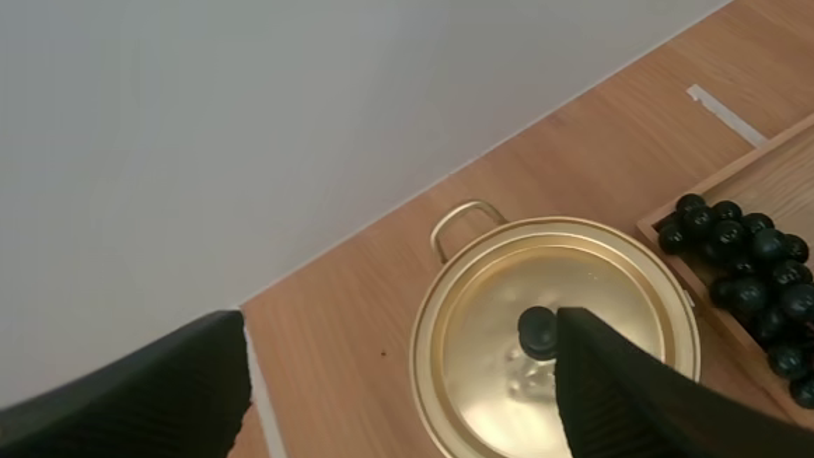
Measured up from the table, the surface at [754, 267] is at 4.8cm.
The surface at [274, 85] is 17.9cm above the table.
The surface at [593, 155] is 0.0cm above the table.
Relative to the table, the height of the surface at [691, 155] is 0.0cm.
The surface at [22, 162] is 22.3cm above the table.
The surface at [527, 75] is 6.0cm above the table.
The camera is 39.4cm above the table.
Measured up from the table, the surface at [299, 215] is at 6.0cm.
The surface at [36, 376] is 6.1cm above the table.
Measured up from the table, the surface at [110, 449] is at 33.0cm.
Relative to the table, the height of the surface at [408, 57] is 14.1cm.
